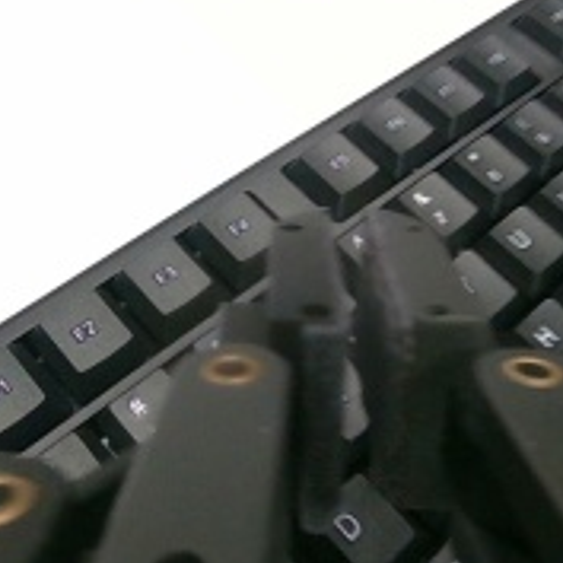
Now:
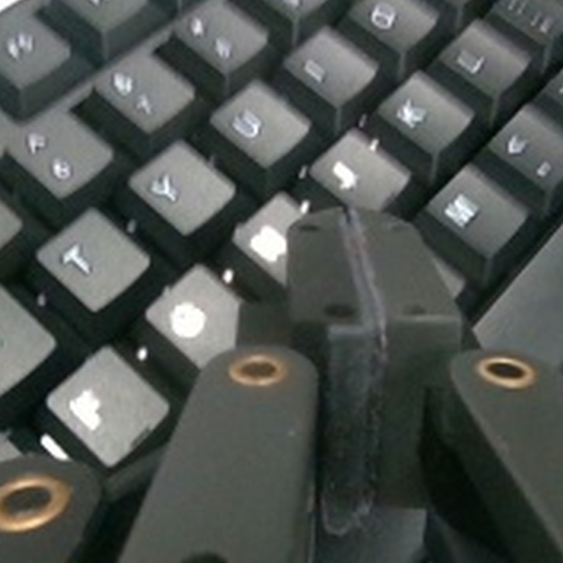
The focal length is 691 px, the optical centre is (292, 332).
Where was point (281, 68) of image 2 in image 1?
[541, 196]
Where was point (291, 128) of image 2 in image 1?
[555, 245]
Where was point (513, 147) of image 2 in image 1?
out of view
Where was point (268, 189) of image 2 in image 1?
[538, 292]
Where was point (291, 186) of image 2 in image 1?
[551, 290]
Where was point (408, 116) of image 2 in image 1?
out of view
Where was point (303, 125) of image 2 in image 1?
out of view
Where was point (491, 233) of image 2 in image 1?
out of view
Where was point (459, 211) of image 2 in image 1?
out of view
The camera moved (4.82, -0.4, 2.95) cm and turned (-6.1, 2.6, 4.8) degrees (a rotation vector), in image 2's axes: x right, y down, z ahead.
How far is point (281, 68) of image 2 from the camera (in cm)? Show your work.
Match in image 1: (541, 196)
Lens distortion: small
Without the rotation = (541, 196) rotated by (6.1, -2.6, -4.8) degrees = (497, 101)
Disparity in x = 497 − 281 = 216 px
Pixels from centre = 497 − 292 = 205 px
Depth = (focal length × move right − pixels from centre × move ahead) / disparity = (691 × 4.82 − 205 × 2.95) / 216 = (3330.62 − 604.75) / 216 = 2725.87 / 216 = 12.6 cm
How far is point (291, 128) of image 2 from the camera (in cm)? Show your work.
Match in image 1: (555, 245)
Lens distortion: small
Without the rotation = (555, 245) rotated by (6.1, -2.6, -4.8) degrees = (513, 150)
Disparity in x = 513 − 291 = 222 px
Pixels from centre = 513 − 292 = 221 px
Depth = (focal length × move right − pixels from centre × move ahead) / disparity = (691 × 4.82 − 221 × 2.95) / 222 = (3330.62 − 651.95) / 222 = 2678.67 / 222 = 12.1 cm
